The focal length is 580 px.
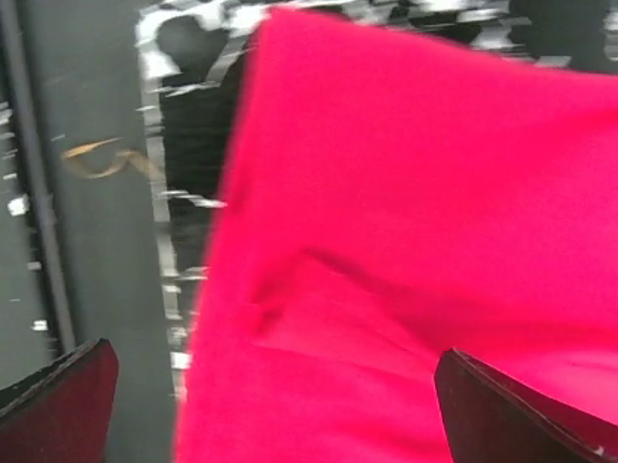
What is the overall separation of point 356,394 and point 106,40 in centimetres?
14.5

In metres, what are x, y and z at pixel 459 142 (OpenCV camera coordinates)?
(0.047, -0.028, 0.186)

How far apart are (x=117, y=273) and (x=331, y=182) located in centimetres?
7.9

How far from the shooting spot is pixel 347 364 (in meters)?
0.208

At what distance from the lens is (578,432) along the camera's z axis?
0.089m

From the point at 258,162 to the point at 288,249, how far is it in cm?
3.0

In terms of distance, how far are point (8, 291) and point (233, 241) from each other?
0.079 meters

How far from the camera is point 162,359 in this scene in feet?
0.676

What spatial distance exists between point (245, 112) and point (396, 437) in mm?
133

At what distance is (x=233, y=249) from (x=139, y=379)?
0.214 ft

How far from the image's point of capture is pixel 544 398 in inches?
4.18

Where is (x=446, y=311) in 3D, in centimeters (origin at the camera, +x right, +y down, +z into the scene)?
(4.8, 2.8, 20.4)

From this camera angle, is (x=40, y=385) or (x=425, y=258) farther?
(x=425, y=258)

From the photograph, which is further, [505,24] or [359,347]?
[359,347]

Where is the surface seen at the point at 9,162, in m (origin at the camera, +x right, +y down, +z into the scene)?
(-0.093, -0.021, 0.176)

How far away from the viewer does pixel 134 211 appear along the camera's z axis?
0.618 feet

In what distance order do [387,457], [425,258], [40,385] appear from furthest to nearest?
[387,457]
[425,258]
[40,385]

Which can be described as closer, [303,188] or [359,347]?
[303,188]

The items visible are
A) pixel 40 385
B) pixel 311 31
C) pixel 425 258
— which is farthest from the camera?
pixel 425 258

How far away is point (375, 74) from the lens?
17.8 centimetres

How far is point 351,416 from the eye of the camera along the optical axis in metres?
0.214

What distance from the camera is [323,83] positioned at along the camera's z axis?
6.97 inches

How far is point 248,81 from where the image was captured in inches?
7.01
